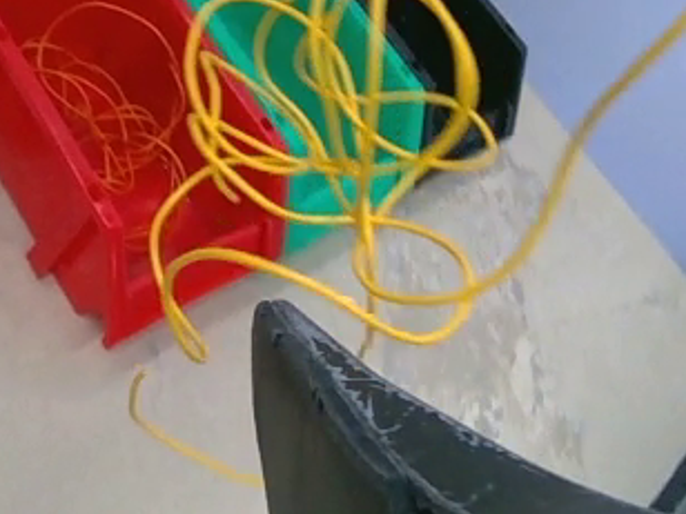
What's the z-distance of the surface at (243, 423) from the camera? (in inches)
19.4
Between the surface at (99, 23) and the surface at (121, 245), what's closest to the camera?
surface at (121, 245)
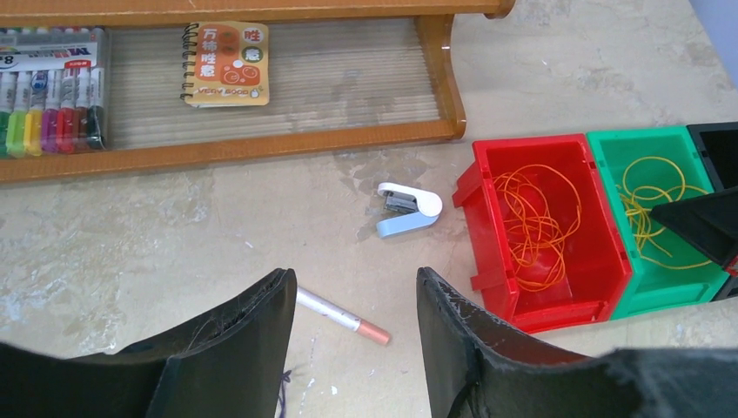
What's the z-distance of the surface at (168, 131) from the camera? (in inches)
14.8
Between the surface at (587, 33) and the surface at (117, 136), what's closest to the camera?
surface at (117, 136)
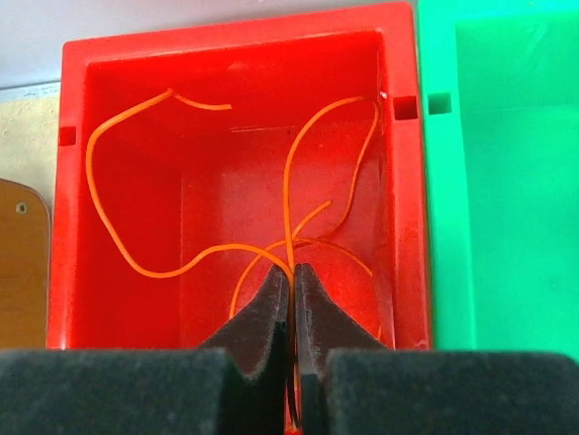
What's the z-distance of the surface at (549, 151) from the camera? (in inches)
7.5
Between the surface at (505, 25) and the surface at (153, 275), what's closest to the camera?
surface at (505, 25)
